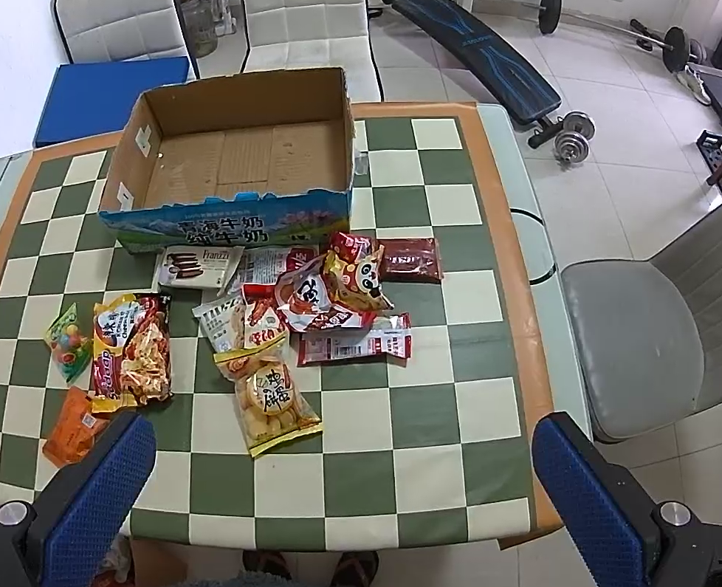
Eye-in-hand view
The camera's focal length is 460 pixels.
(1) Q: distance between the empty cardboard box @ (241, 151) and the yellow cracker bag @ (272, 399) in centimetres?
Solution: The distance is about 40.8 centimeters.
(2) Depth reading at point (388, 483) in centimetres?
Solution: Roughly 48.1 centimeters from the viewpoint.
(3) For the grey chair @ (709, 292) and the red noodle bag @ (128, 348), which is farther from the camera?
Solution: That would be the grey chair.
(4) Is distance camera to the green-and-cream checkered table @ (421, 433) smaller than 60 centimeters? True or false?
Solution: True.
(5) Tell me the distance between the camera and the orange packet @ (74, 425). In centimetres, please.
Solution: 47.2 centimeters.
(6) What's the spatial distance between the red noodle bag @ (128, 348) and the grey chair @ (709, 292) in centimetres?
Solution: Somewhere around 114.3 centimeters.
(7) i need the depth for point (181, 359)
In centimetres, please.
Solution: It's about 54.2 centimeters away.
